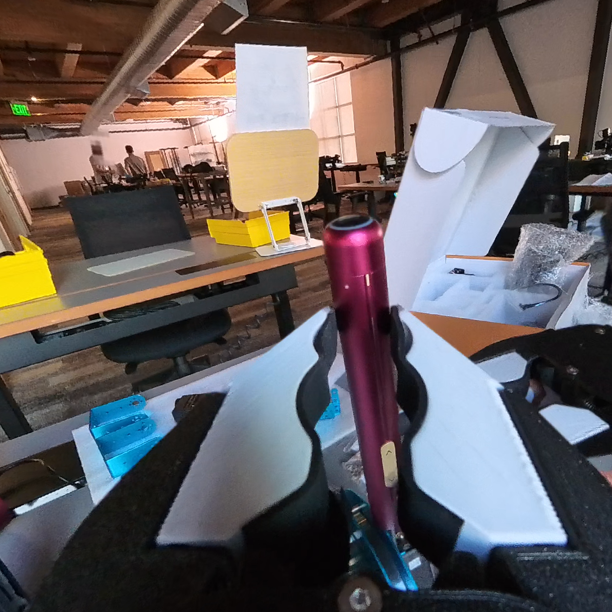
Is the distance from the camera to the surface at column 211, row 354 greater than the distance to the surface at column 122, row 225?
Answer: Yep
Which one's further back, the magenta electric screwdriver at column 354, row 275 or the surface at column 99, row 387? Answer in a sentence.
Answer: From the camera's viewpoint, the farther of the magenta electric screwdriver at column 354, row 275 and the surface at column 99, row 387 is the surface at column 99, row 387.
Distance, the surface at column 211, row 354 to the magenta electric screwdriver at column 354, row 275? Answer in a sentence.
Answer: From the surface at column 211, row 354 to the magenta electric screwdriver at column 354, row 275 it is 2.463 metres.
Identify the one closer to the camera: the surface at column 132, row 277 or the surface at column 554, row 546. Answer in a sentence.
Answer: Comparing the surface at column 132, row 277 with the surface at column 554, row 546, the nearer to the camera is the surface at column 554, row 546.
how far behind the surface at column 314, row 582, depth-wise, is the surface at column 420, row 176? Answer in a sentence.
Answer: The range offset of the surface at column 420, row 176 beyond the surface at column 314, row 582 is 0.200 metres.
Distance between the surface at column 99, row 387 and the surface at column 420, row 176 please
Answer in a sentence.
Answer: The Euclidean distance from the surface at column 99, row 387 to the surface at column 420, row 176 measures 2.348 metres.
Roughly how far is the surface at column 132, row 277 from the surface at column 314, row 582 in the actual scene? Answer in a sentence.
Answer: The surface at column 314, row 582 lies at a distance from the surface at column 132, row 277 of about 1.264 metres.
